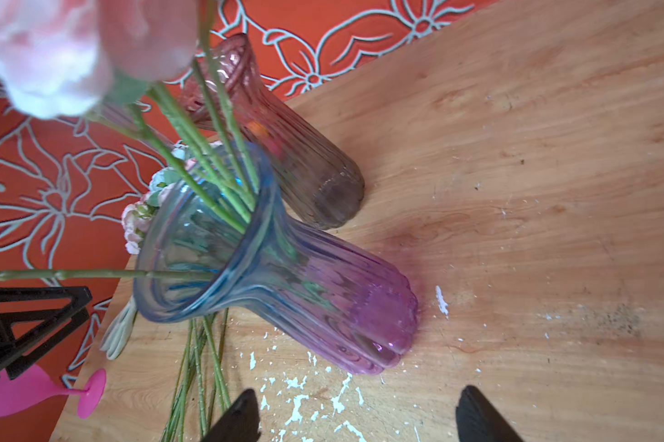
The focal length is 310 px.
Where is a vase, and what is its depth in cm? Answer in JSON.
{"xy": [335, 296], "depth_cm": 21.6}
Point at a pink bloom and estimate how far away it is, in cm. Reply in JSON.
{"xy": [49, 25], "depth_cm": 6.4}
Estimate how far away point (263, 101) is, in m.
0.297
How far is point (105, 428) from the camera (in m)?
0.490
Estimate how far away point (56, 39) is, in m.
0.066
